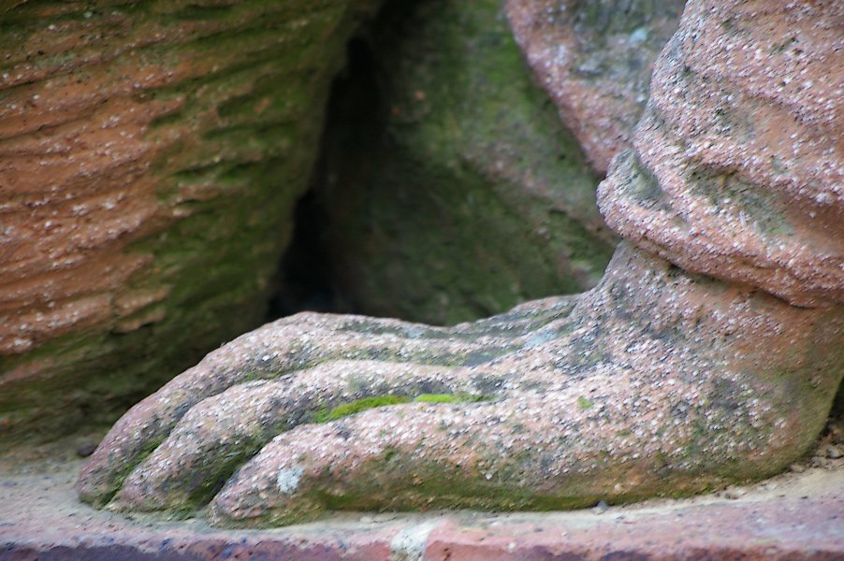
What is the maximum extent of the carved stone foot @ (482, 407)?
approximately 10.2 inches
